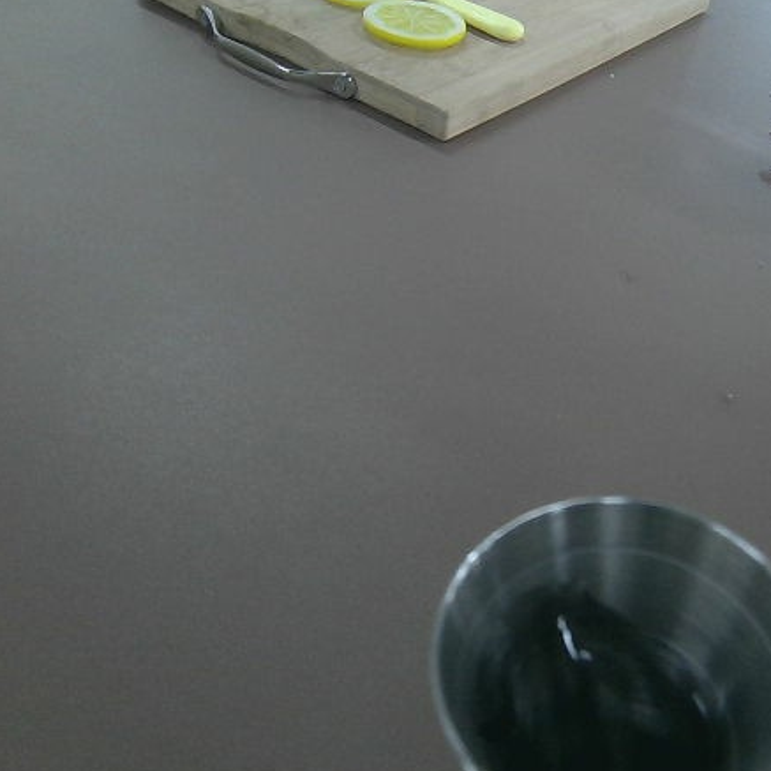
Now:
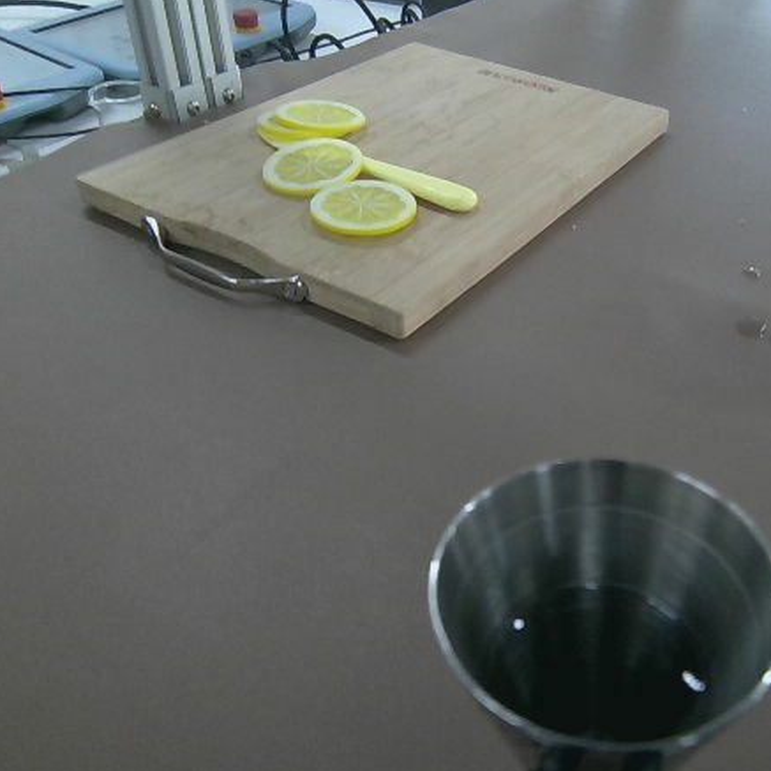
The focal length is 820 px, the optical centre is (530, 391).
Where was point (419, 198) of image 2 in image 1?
[467, 23]
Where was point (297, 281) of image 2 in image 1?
[347, 76]
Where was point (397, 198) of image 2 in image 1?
[448, 18]
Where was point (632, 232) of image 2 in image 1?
[667, 87]
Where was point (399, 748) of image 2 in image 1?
[432, 440]
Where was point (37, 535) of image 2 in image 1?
[101, 245]
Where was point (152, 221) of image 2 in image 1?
[208, 10]
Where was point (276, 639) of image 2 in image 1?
[322, 349]
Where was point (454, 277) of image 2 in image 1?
[498, 93]
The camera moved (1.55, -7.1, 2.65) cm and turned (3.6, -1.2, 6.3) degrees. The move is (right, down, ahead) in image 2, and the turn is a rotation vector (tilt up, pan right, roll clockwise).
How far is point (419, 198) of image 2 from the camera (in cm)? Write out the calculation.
In image 1: (467, 23)
Lens distortion: small
Corrected for the turn = (467, 23) rotated by (-3.6, 1.2, -6.3) degrees = (449, 92)
Disparity in y = 92 - 198 = -106 px
Pixels from centre = 92 - 391 = -299 px
Depth = (focal length * move down - pixels from centre * move ahead) / disparity = (820 * (-7.1) - (-299) * 2.65) / (-106) = (-5822 - (-792.35)) / (-106) = -5029.65 / (-106) = 47.4 cm
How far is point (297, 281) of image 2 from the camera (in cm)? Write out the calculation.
In image 1: (347, 76)
Lens distortion: small
Corrected for the turn = (347, 76) rotated by (-3.6, 1.2, -6.3) degrees = (339, 155)
Disparity in y = 155 - 281 = -126 px
Pixels from centre = 155 - 391 = -236 px
Depth = (focal length * move down - pixels from centre * move ahead) / disparity = (820 * (-7.1) - (-236) * 2.65) / (-126) = (-5822 - (-625.4)) / (-126) = -5196.6 / (-126) = 41.2 cm
